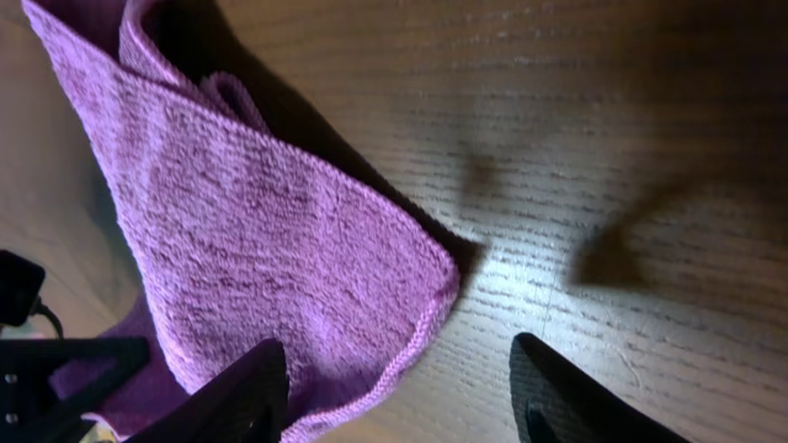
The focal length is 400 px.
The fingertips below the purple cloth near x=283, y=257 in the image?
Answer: yes
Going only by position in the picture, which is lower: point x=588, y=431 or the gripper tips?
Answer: point x=588, y=431
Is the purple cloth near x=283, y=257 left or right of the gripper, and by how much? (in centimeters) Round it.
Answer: left: 4 centimeters
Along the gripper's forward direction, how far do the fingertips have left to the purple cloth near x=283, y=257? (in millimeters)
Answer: 57 millimeters
